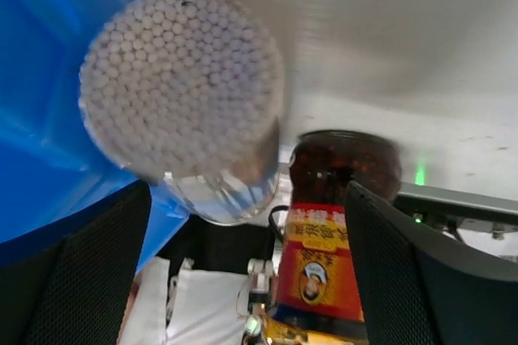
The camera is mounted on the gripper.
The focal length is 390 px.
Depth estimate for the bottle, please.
Estimated at 186 millimeters.
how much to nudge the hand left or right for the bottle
Something like 31 millimeters right.
